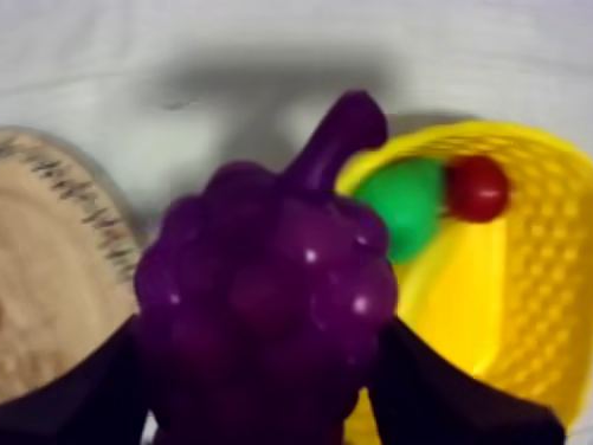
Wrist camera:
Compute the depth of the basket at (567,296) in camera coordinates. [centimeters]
The camera is 27.2 cm from the basket at (567,296).
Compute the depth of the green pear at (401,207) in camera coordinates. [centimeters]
The camera is 27.2 cm from the green pear at (401,207).
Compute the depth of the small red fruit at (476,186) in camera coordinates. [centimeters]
The camera is 28.7 cm from the small red fruit at (476,186).
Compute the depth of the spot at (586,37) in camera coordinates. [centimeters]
The camera is 32.4 cm from the spot at (586,37).
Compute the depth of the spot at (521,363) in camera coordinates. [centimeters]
The camera is 31.6 cm from the spot at (521,363).
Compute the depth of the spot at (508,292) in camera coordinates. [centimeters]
The camera is 33.2 cm from the spot at (508,292).
